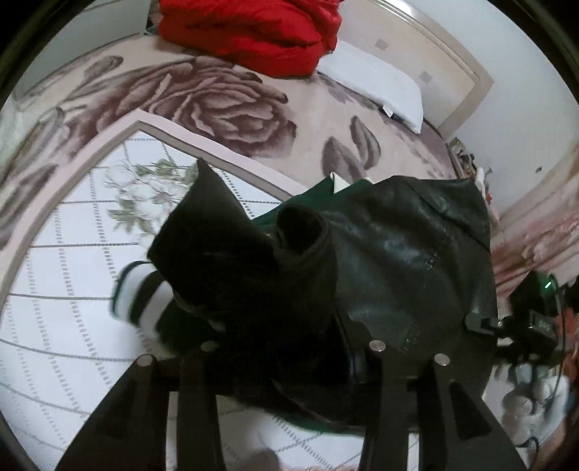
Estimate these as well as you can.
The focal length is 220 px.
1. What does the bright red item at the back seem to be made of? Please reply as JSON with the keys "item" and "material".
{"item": "bright red item", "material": "fabric"}
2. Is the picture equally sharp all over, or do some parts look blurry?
It isn't equally sharp, as parts of the scene look soft and blurry, especially toward the right edge.
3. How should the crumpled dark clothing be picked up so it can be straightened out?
Pinch a loose edge or fold gently and lift it slowly so the fabric can unfold without snagging.
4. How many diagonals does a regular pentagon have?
A regular pentagon has five diagonals.
5. Which one is farther, camera-wise: the spot at (308, 82) or the spot at (110, 225)?
Farther: the spot at (308, 82)
6. Where along the depth axis is the spot at (249, 429), counting from the camera? Round it.
I'd say 6 inches.
7. Can you tell how far the white pillow at (376, 90) is from the camera? Round it.
The depth is 28 inches.
